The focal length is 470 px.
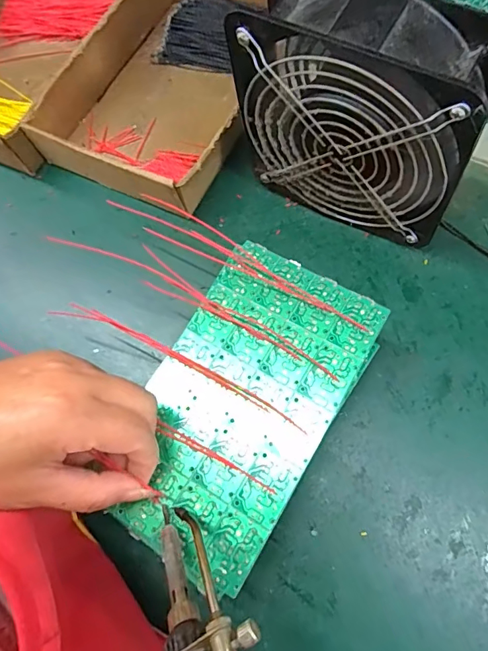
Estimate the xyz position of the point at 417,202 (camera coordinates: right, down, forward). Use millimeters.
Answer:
(115, -81, 294)

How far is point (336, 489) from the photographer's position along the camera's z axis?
0.982 ft

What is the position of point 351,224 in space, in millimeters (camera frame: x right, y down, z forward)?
(86, -80, 358)

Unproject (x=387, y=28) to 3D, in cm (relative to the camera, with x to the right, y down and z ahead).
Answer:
(7.4, -15.2, 22.8)

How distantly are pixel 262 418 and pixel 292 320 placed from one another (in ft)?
0.20

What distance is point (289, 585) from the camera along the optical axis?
0.939 ft

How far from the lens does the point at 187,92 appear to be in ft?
1.40

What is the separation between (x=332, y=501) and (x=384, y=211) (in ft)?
0.66

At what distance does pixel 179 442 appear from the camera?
268mm

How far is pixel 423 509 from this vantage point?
11.33 inches

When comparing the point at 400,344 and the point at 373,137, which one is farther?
the point at 400,344

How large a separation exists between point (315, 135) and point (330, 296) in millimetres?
103

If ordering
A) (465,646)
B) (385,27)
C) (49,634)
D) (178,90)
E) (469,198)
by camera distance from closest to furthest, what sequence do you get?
(49,634)
(385,27)
(465,646)
(469,198)
(178,90)

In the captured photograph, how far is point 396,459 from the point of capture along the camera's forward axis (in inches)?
11.83

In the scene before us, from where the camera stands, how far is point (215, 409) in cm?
27.2

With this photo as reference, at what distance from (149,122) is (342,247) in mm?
210

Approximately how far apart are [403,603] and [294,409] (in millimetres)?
136

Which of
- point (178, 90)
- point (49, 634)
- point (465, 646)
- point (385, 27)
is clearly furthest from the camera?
point (178, 90)

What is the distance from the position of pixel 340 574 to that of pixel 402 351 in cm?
14.9

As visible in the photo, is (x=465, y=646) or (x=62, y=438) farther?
(x=465, y=646)

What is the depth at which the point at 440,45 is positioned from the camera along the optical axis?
0.23m

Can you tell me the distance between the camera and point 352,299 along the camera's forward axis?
280mm

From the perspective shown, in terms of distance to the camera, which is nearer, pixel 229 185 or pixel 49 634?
pixel 49 634
